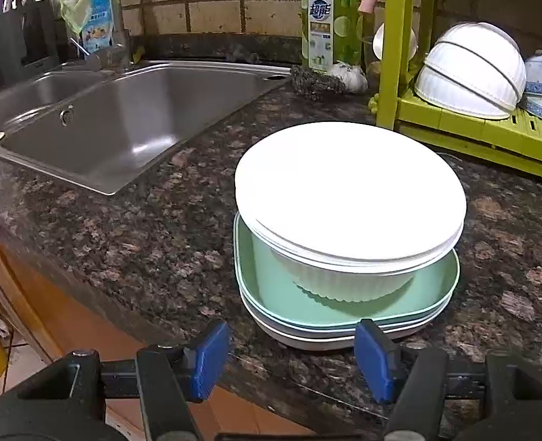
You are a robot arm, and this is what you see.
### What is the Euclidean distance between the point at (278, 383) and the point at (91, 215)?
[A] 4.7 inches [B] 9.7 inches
[B] 9.7 inches

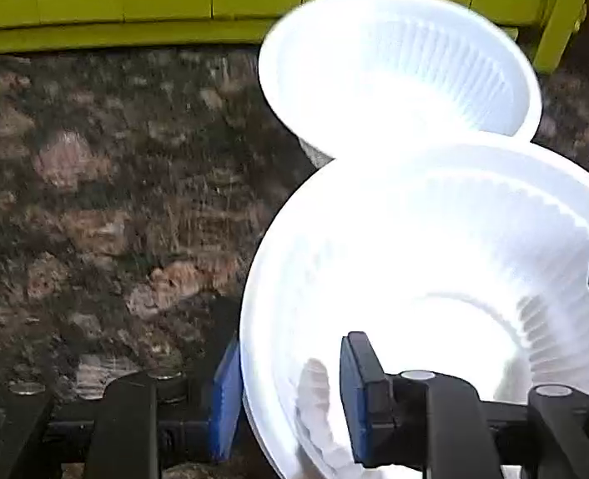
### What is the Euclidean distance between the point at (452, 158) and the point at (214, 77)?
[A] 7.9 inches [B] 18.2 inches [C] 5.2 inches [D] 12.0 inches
[A] 7.9 inches

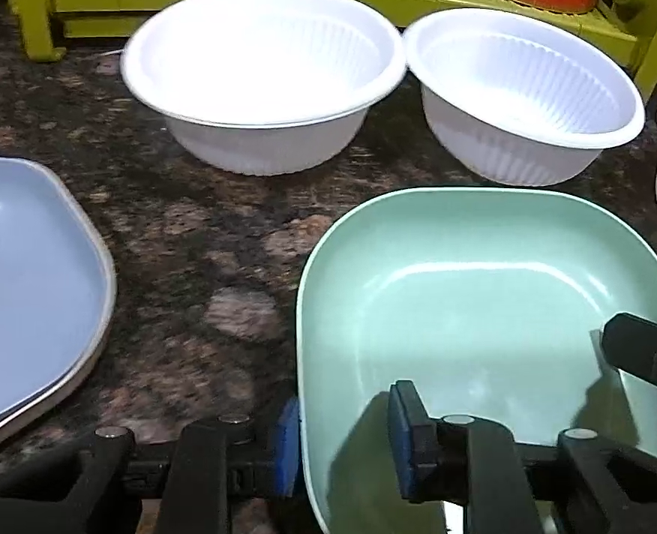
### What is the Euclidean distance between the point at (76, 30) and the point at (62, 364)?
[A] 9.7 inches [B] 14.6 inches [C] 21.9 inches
[A] 9.7 inches

